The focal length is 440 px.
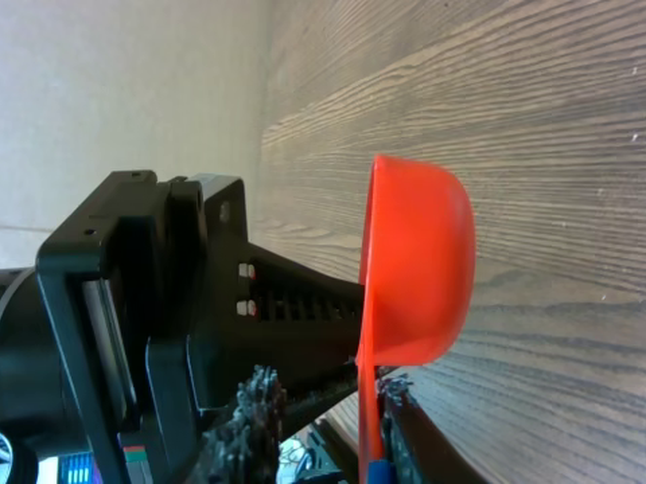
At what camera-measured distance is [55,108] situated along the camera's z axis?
0.659 metres

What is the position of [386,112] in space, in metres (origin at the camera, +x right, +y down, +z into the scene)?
(0.059, -0.119, 0.397)

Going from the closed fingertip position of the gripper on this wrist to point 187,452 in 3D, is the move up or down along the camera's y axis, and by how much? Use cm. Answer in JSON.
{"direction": "down", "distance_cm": 2.0}

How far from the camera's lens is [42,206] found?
666 mm

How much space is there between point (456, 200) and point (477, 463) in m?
0.216

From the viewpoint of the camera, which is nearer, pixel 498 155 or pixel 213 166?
pixel 498 155

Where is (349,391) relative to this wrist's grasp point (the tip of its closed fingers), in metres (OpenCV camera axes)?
(0.006, 0.011, 0.039)

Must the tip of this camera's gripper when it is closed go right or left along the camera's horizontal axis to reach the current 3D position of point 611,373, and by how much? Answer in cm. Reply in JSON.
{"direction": "right", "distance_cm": 13.0}

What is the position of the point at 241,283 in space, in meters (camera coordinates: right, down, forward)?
(-0.025, 0.013, 0.135)

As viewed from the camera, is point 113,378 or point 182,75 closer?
point 113,378

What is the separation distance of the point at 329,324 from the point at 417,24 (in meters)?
0.317

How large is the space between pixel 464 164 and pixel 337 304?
0.614ft

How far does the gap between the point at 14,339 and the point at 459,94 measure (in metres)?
0.290

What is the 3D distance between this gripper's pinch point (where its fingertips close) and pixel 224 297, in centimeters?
4.5

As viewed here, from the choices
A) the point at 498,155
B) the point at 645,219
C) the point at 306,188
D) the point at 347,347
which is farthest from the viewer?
the point at 306,188

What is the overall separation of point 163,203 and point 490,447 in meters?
0.241

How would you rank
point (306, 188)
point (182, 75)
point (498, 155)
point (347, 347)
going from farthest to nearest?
point (182, 75) > point (306, 188) > point (498, 155) > point (347, 347)

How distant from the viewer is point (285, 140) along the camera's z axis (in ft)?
2.203

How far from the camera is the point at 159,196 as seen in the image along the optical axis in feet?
0.404

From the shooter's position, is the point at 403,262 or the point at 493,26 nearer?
the point at 403,262

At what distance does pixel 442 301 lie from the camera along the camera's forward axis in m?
0.115

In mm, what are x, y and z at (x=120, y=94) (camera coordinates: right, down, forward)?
(-320, -234, 694)

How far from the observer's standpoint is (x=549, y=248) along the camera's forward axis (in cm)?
22.9

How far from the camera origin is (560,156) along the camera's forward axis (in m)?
0.226

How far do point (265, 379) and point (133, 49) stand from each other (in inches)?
29.44

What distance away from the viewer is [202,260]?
0.140 meters

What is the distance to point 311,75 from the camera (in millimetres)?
587
